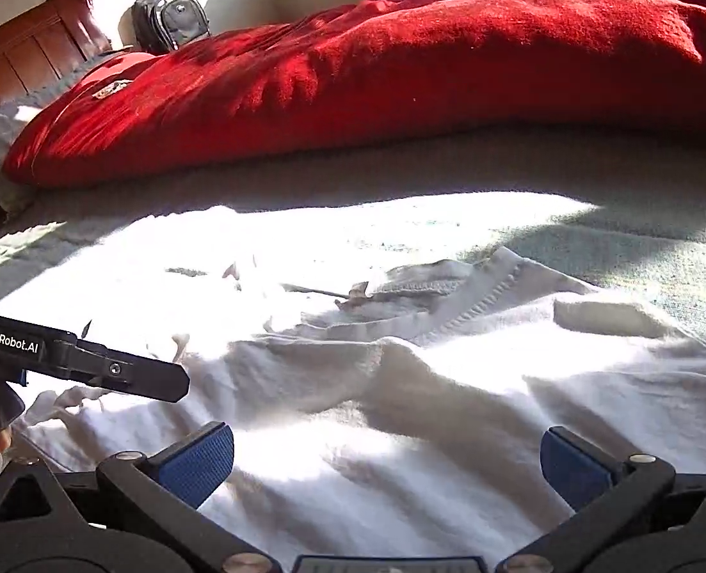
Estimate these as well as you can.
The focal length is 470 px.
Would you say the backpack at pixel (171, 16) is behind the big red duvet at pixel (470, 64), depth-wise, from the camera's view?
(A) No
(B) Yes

(B) Yes

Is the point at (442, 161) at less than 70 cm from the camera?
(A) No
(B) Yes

(B) Yes

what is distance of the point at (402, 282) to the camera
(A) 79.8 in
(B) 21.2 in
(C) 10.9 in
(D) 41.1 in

(C) 10.9 in

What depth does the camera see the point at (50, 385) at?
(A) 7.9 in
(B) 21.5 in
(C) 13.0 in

(C) 13.0 in

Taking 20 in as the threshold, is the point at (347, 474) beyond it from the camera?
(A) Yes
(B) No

(B) No

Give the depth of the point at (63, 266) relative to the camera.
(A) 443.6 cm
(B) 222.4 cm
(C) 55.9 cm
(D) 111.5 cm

(C) 55.9 cm

